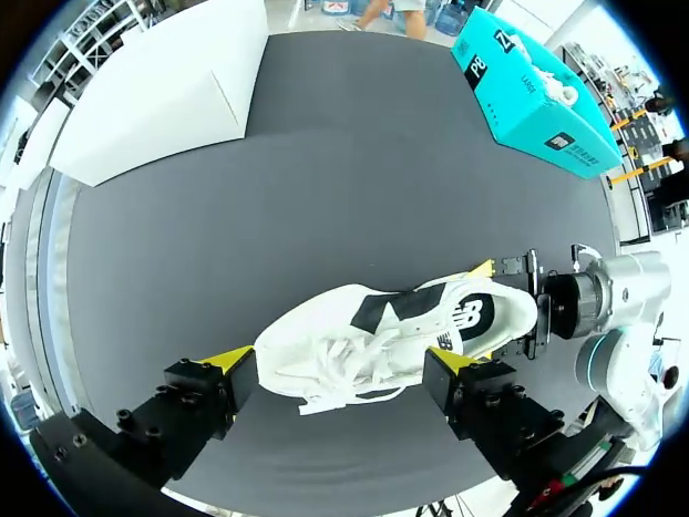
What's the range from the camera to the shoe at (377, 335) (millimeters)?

It's 194 mm away.

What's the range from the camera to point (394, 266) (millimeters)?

It's 274 mm away.

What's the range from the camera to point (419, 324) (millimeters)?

It's 185 mm away.

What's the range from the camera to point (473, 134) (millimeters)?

It's 307 mm away.

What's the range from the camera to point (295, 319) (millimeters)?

It's 217 mm away.

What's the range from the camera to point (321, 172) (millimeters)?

It's 278 mm away.

